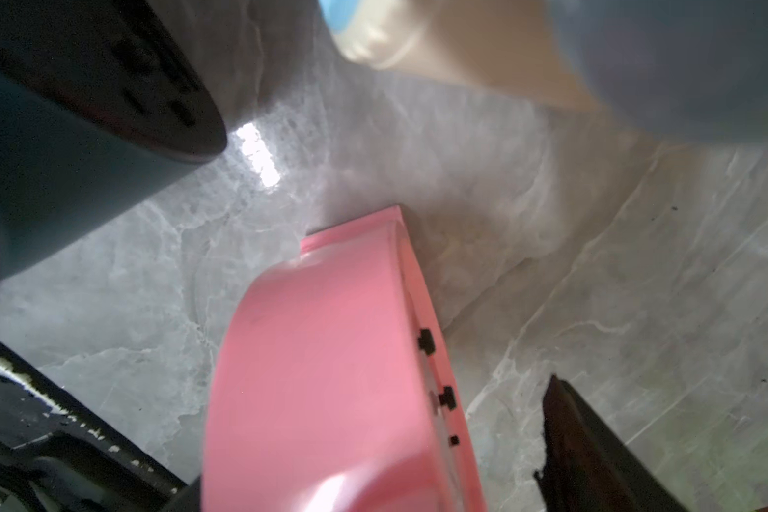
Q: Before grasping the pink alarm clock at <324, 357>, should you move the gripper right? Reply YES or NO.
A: NO.
